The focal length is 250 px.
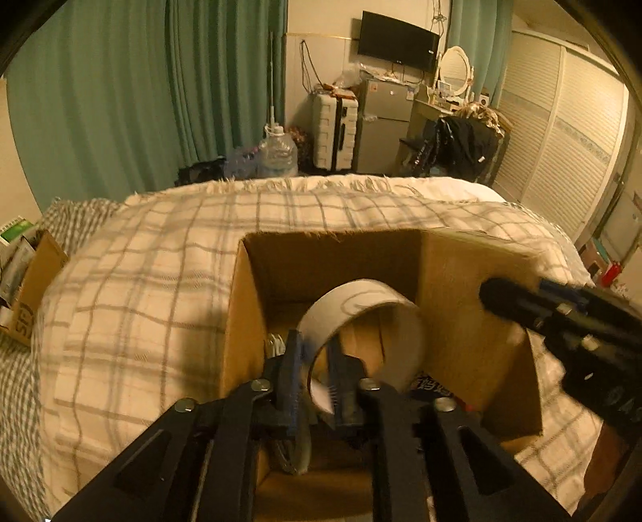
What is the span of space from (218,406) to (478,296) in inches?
5.61

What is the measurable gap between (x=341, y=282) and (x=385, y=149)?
1.877 metres

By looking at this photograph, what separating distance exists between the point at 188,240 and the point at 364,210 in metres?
0.257

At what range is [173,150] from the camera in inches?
62.76

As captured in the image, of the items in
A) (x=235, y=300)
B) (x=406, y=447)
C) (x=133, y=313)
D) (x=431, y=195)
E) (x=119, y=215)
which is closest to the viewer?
(x=406, y=447)

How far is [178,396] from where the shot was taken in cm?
17.1

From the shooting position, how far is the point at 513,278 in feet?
0.306

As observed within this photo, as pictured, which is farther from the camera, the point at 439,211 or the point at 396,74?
the point at 396,74

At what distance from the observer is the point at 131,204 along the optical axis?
0.386 m

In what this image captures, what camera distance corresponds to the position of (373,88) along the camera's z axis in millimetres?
1344

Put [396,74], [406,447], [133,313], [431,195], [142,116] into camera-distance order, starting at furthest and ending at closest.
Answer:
[396,74] → [142,116] → [431,195] → [133,313] → [406,447]

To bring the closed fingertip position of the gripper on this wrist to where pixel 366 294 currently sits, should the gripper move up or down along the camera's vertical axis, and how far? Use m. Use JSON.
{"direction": "up", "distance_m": 0.026}

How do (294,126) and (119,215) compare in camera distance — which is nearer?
(119,215)

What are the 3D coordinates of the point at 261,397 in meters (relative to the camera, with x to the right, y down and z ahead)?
(-0.017, 0.041, 0.074)

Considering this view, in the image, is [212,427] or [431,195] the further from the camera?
[431,195]

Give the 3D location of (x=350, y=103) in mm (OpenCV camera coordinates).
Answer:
(269, -1169, 1381)

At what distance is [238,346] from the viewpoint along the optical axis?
146 mm

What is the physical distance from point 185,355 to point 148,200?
0.361 meters

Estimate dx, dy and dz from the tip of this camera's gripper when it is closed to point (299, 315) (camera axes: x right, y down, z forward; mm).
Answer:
(-13, 7, 122)

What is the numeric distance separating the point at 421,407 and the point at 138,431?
206 mm

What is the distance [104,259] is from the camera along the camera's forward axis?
231 mm

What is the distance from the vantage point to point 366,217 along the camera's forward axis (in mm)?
352

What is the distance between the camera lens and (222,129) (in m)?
1.754

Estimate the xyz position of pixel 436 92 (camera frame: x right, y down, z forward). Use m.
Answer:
(1.085, -1.583, 1.501)

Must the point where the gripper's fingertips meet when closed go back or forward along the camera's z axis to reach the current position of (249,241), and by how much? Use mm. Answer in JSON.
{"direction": "forward", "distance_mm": 45}

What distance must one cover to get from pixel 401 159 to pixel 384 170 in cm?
46.5

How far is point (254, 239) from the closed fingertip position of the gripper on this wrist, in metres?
0.086
